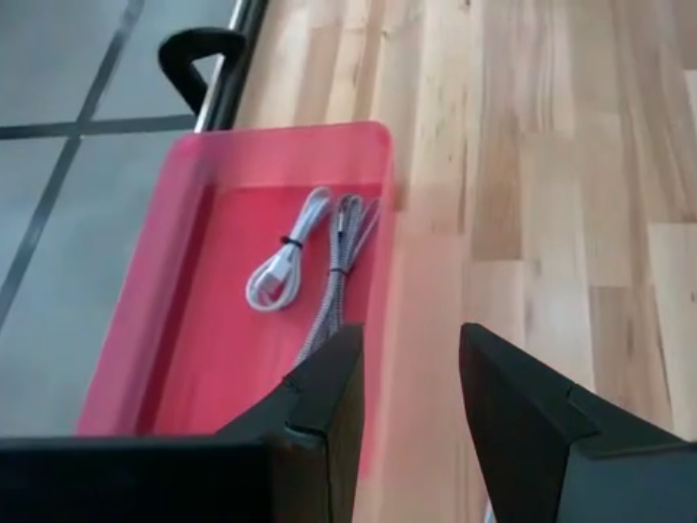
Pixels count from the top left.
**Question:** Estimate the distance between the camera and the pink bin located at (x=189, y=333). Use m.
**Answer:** 0.385 metres or so.

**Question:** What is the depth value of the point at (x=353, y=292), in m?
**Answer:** Its depth is about 0.359 metres.

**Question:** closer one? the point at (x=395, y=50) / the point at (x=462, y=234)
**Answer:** The point at (x=462, y=234) is closer to the camera.

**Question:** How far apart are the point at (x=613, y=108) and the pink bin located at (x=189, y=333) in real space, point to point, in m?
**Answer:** Around 0.387 metres, point to point.

